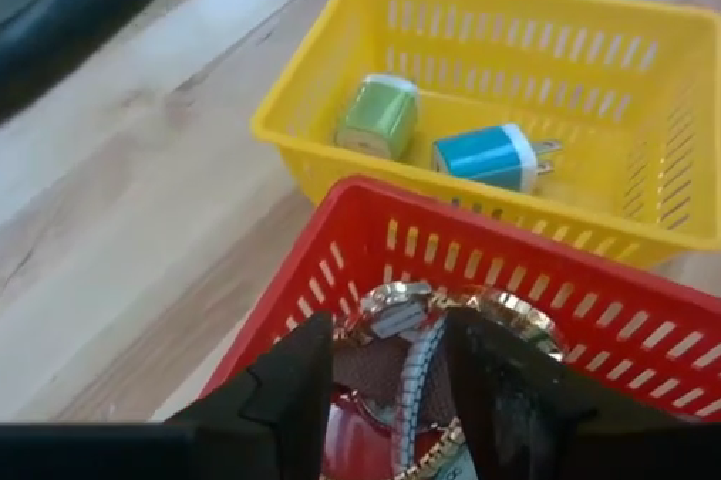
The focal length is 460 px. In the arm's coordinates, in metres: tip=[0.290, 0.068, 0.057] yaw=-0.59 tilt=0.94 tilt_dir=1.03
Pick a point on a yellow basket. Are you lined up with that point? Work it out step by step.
Yellow basket: at (320, 97)
Going straight down, the gripper lands at: (393, 380)
Gap right in the image ~ -0.025 m
Gap up in the image ~ 0.119 m
Image right, in the arm's axes = (cos(yaw), sin(yaw)) = (cos(-0.59), sin(-0.59)) = (0.831, -0.556)
Image up, in the arm's axes = (-sin(yaw), cos(yaw)) = (0.556, 0.831)
Move = gap right * image right + gap up * image up = -0.025 * (0.831, -0.556) + 0.119 * (0.556, 0.831) = (0.045, 0.113) m
New position = tip + move = (0.290, 0.068) + (0.045, 0.113) = (0.335, 0.181) m
Distance to move = sqrt(0.045**2 + 0.113**2) = 0.122 m
Lined up (within 0.02 m)? 0.122 >= 0.02, so no
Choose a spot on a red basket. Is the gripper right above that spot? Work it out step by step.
Red basket: at (690, 362)
Going straight down, the gripper lands at: (393, 380)
Gap right in the image ~ 0.086 m
Gap up in the image ~ 0.001 m
Image right, in the arm's axes = (cos(yaw), sin(yaw)) = (cos(-0.59), sin(-0.59)) = (0.831, -0.556)
Image up, in the arm's axes = (-sin(yaw), cos(yaw)) = (0.556, 0.831)
Move = gap right * image right + gap up * image up = 0.086 * (0.831, -0.556) + 0.001 * (0.556, 0.831) = (0.072, -0.047) m
New position = tip + move = (0.290, 0.068) + (0.072, -0.047) = (0.362, 0.021) m
Distance to move = sqrt(0.072**2 + (-0.047)**2) = 0.086 m
Lined up (within 0.02 m)? 0.086 >= 0.02, so no
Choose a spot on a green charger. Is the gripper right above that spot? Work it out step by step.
Green charger: at (377, 112)
Going straight down, the gripper lands at: (393, 380)
Gap right in the image ~ -0.001 m
Gap up in the image ~ 0.113 m
Image right, in the arm's axes = (cos(yaw), sin(yaw)) = (cos(-0.59), sin(-0.59)) = (0.831, -0.556)
Image up, in the arm's axes = (-sin(yaw), cos(yaw)) = (0.556, 0.831)
Move = gap right * image right + gap up * image up = -0.001 * (0.831, -0.556) + 0.113 * (0.556, 0.831) = (0.062, 0.094) m
New position = tip + move = (0.290, 0.068) + (0.062, 0.094) = (0.352, 0.162) m
Distance to move = sqrt(0.062**2 + 0.094**2) = 0.113 m
Lined up (within 0.02 m)? 0.113 >= 0.02, so no
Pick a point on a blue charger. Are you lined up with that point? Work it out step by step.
Blue charger: at (491, 155)
Going straight down, the gripper lands at: (393, 380)
Gap right in the image ~ 0.043 m
Gap up in the image ~ 0.085 m
Image right, in the arm's axes = (cos(yaw), sin(yaw)) = (cos(-0.59), sin(-0.59)) = (0.831, -0.556)
Image up, in the arm's axes = (-sin(yaw), cos(yaw)) = (0.556, 0.831)
Move = gap right * image right + gap up * image up = 0.043 * (0.831, -0.556) + 0.085 * (0.556, 0.831) = (0.083, 0.047) m
New position = tip + move = (0.290, 0.068) + (0.083, 0.047) = (0.373, 0.115) m
Distance to move = sqrt(0.083**2 + 0.047**2) = 0.095 m
Lined up (within 0.02 m)? 0.095 >= 0.02, so no
